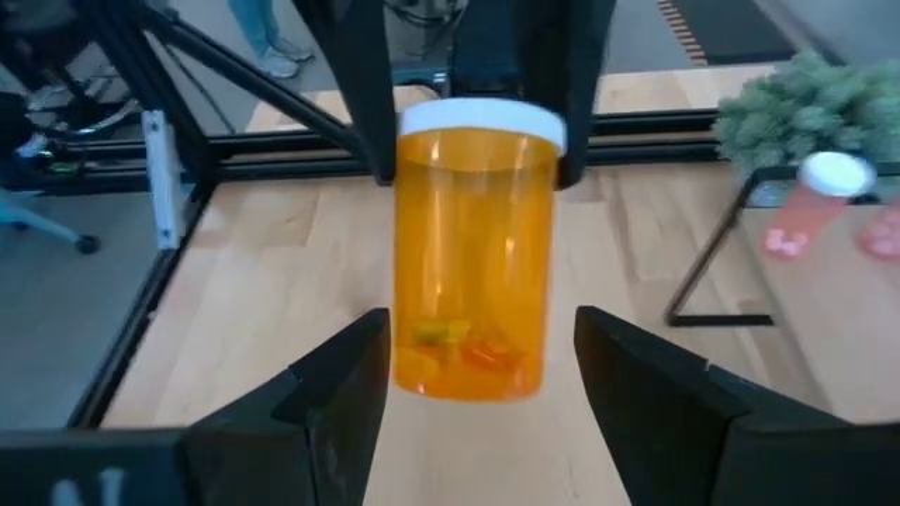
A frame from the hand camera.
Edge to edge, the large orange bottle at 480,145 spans 0.037 m.
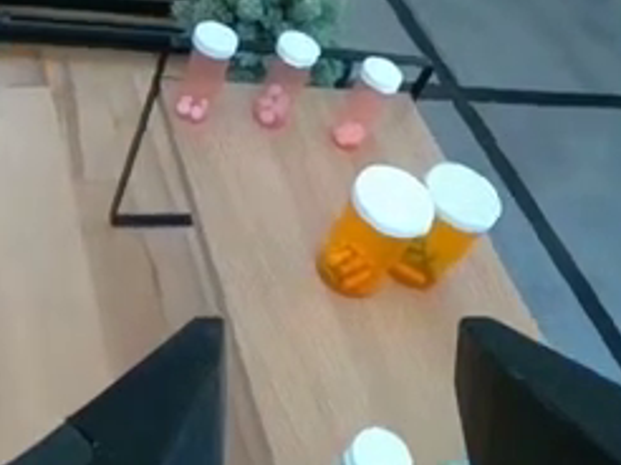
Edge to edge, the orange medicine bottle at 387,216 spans 0.039 m.
